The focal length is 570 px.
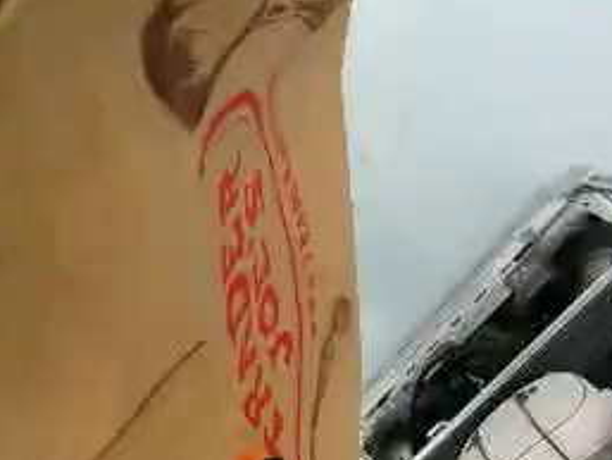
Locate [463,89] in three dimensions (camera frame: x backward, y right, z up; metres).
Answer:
(-0.936, 0.222, 0.197)

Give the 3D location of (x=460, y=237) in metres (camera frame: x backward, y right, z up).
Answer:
(-0.974, 0.242, -0.017)

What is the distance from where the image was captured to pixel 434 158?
0.952 metres

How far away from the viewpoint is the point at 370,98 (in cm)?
93.1

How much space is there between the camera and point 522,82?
93.8cm

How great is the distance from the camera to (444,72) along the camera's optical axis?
0.930 meters

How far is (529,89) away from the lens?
37.01 inches

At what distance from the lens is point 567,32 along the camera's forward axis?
92.9 centimetres

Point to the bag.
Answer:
[117, 227]

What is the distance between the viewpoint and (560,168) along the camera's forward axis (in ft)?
3.148

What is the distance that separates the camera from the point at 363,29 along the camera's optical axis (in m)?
0.915
